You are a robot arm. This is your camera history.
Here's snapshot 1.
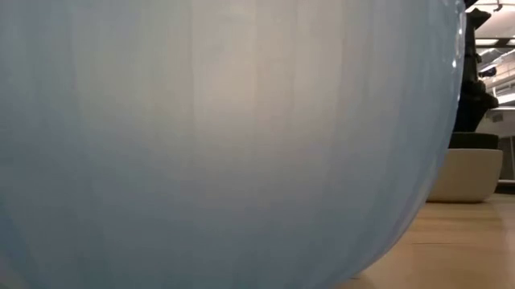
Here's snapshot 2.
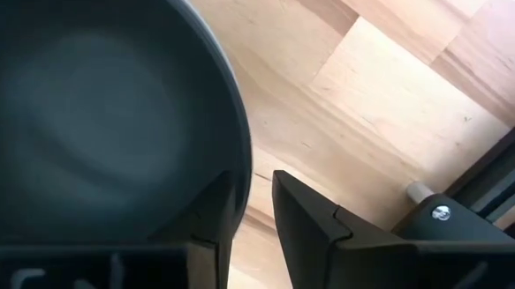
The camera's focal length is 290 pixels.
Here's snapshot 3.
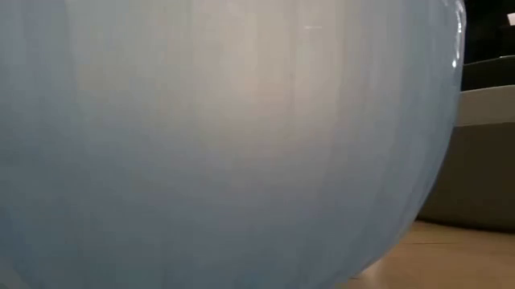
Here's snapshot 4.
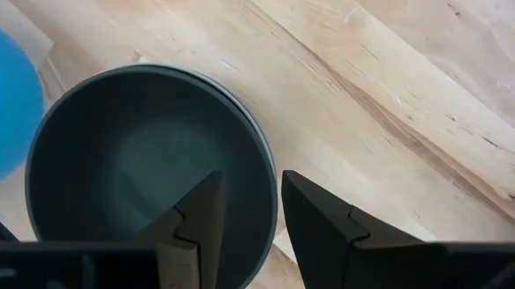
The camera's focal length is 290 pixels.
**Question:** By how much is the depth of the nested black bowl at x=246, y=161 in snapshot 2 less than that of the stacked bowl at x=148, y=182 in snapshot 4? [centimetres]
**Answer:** 8.7 cm

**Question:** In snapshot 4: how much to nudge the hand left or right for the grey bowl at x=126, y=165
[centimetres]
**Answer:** left 8.6 cm

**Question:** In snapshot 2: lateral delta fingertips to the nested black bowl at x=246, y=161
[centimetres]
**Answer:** left 0.4 cm

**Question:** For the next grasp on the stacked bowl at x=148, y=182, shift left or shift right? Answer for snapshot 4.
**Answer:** left

